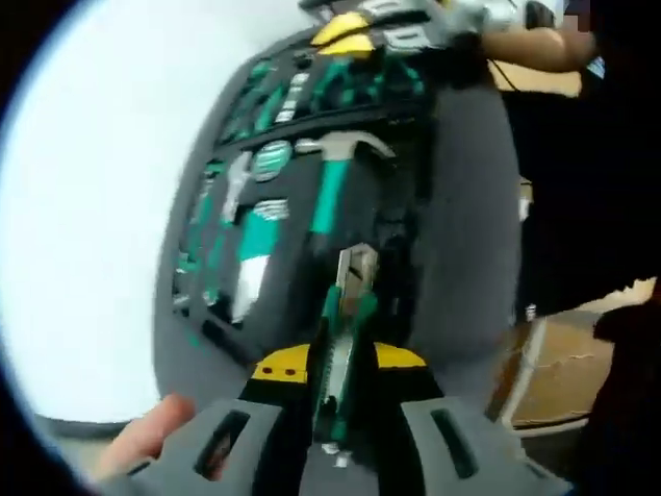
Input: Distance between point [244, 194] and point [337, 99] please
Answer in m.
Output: Approx. 0.155 m
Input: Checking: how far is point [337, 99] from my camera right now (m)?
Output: Approx. 0.209 m
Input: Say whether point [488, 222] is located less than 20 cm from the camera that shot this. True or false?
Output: True
